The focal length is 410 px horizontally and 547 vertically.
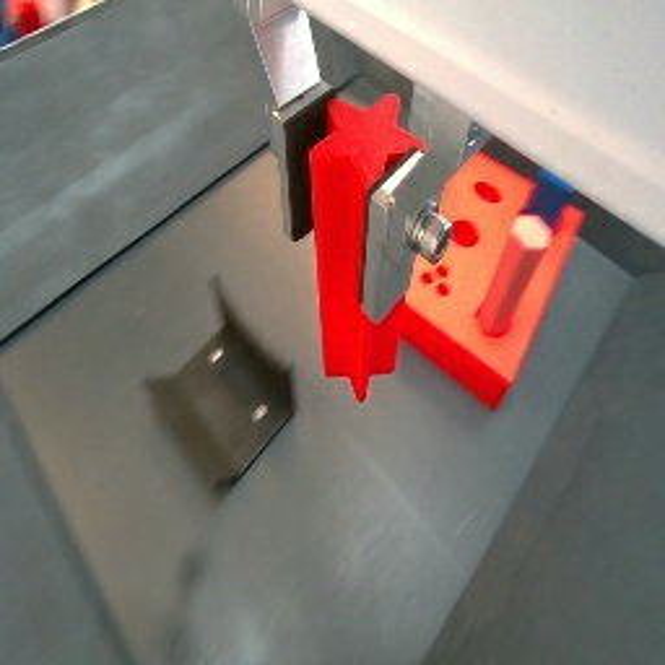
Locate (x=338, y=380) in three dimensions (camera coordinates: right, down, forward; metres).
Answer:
(0.016, 0.041, 0.461)

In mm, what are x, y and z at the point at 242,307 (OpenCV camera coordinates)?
(-102, -23, 502)

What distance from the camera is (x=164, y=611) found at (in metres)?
0.361

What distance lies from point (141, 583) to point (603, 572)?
15.28 inches

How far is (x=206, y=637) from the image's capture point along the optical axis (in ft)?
1.157

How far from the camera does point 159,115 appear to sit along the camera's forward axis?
55.2 cm

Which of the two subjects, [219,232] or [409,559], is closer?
[409,559]

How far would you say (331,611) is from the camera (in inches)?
14.27

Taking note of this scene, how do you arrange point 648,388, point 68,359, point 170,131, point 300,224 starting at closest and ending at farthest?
point 300,224 < point 648,388 < point 68,359 < point 170,131

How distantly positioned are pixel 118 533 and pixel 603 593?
16.33 inches

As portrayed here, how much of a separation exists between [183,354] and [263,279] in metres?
0.122

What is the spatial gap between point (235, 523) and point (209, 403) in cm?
10.1

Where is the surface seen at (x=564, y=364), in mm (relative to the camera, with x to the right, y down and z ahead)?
(281, 29, 472)

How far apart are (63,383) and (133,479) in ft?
0.428

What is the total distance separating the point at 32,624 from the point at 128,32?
1.704ft

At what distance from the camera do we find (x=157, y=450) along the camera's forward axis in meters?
0.423

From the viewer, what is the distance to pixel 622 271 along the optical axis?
0.532 metres

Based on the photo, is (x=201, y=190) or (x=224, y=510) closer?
(x=224, y=510)

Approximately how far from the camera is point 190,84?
0.571 m

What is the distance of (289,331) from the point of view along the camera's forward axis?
0.488 meters

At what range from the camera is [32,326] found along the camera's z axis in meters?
0.487

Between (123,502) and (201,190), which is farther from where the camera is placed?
(201,190)

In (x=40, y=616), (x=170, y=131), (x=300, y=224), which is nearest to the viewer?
(x=300, y=224)
